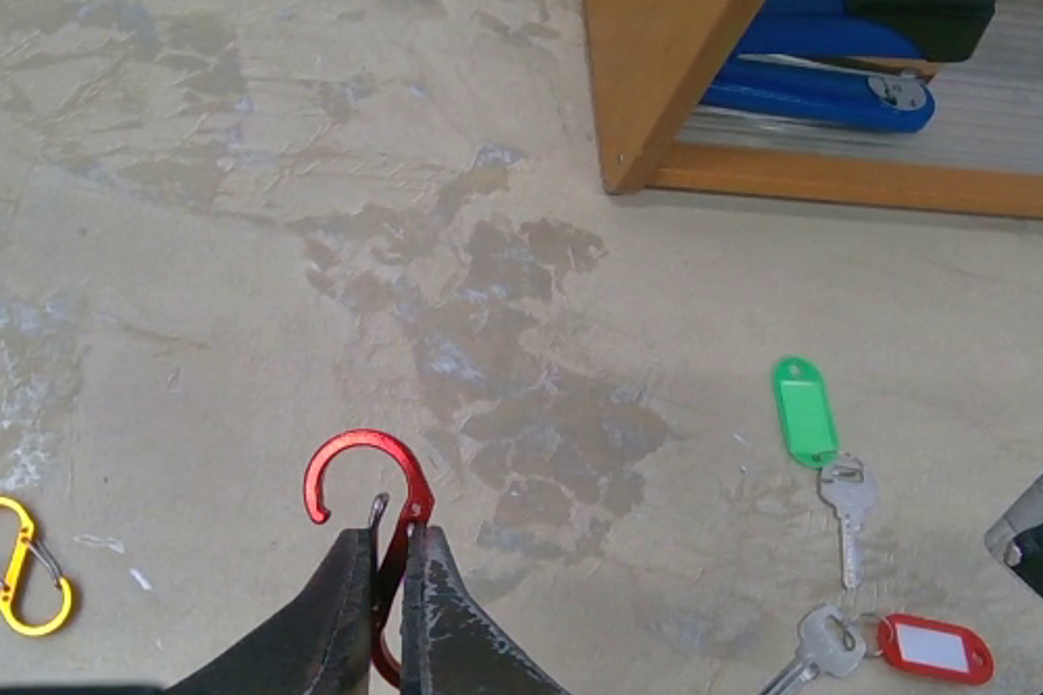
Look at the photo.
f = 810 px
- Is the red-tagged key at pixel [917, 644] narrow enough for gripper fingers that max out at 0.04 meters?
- yes
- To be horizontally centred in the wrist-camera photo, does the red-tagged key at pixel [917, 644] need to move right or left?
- left
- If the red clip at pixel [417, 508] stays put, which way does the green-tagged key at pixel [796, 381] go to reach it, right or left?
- left
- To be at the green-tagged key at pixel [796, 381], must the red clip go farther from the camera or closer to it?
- farther
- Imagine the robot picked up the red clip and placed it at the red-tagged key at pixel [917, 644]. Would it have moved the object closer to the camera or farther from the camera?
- farther
